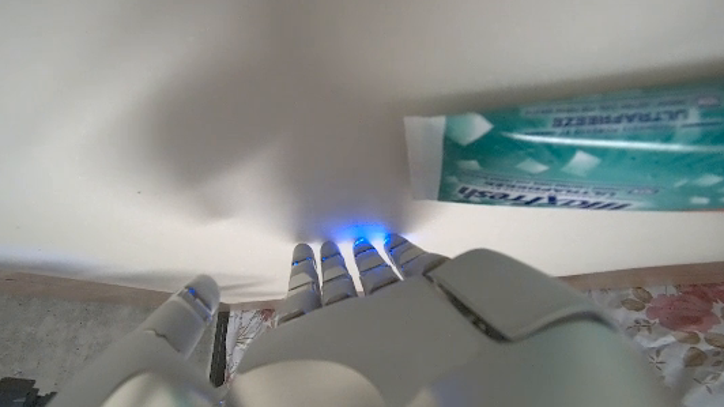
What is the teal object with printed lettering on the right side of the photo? A tube of toothpaste
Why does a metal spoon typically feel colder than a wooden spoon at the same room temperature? Metal conducts heat away from the skin more quickly than wood does.
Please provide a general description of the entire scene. A grey robotic hand extends over a pale surface, with a blue glow near its fingertips. A teal tube of toothpaste lies on the surface to the right, and a floral-patterned material is visible beyond the edge of the surface.
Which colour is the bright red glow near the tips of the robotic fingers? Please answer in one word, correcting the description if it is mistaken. Blue
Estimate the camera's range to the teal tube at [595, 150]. 7.7 centimeters
